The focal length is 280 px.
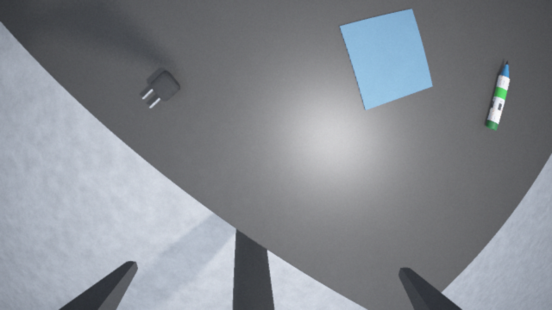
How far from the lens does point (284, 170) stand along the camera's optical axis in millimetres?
325

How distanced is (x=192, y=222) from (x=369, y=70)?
37.98 inches

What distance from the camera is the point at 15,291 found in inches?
44.14

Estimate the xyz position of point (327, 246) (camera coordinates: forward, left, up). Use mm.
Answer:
(363, -69, -123)

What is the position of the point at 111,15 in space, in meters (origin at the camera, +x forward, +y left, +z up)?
(0.254, 0.185, 0.158)

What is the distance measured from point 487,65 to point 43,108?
138.0cm

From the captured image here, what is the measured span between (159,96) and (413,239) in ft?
1.284

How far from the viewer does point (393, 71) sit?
0.989ft

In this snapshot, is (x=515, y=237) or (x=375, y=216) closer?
(x=375, y=216)

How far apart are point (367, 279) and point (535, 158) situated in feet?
1.273

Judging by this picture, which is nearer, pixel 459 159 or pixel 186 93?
pixel 186 93

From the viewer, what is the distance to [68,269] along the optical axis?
1.095m

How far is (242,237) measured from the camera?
0.747 m

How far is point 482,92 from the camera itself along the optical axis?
322mm

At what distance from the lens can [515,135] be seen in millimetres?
350

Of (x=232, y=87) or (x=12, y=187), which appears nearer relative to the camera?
(x=232, y=87)

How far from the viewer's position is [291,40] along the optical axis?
28.5 cm
